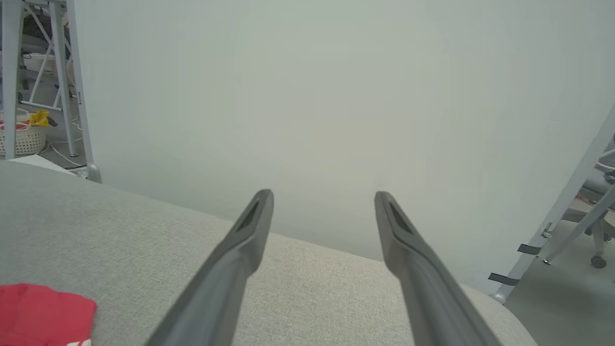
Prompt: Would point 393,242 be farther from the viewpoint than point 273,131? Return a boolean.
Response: false

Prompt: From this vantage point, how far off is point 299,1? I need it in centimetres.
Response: It's 48.2 cm away.

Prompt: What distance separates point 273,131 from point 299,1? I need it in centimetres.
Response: 26.0 cm

